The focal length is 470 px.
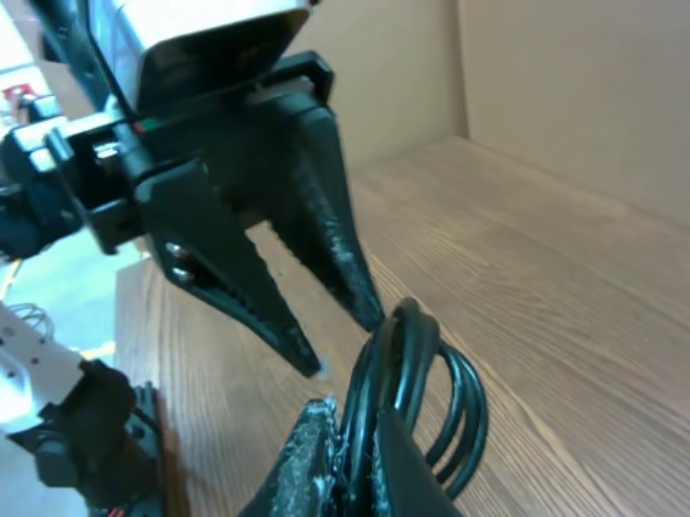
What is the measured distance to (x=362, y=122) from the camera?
102.6 cm

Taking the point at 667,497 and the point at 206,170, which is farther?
the point at 667,497

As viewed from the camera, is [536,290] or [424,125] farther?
[424,125]

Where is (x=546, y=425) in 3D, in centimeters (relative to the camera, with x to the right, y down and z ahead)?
(19.8, 16.4, 44.8)

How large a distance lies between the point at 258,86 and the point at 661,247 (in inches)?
25.50

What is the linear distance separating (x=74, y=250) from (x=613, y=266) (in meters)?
3.490

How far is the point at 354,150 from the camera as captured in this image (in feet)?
3.430

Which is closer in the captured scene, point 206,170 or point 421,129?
point 206,170

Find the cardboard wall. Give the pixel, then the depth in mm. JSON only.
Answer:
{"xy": [659, 99], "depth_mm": 601}

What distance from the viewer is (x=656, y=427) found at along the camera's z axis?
16.49 inches

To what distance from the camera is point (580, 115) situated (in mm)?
736

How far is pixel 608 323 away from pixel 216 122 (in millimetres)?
529

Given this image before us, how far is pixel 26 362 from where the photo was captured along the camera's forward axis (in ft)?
1.254

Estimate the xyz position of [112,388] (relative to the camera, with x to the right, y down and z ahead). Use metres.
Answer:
(-0.210, 0.118, 0.432)

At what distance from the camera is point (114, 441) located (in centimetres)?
42.8

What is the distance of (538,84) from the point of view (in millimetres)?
798

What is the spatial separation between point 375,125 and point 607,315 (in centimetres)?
66.3

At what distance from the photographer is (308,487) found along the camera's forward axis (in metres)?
0.062
